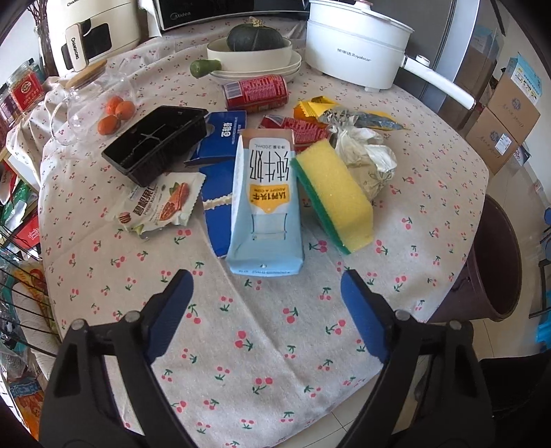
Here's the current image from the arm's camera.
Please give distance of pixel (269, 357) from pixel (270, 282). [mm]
Around 64 millimetres.
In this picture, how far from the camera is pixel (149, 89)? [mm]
Around 330 millimetres.
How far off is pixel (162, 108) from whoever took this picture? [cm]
Around 24.4 centimetres.
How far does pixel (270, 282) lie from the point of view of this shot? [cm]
Around 17.1 centimetres.
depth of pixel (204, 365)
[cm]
Around 13.3 centimetres.
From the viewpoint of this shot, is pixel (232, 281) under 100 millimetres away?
No.
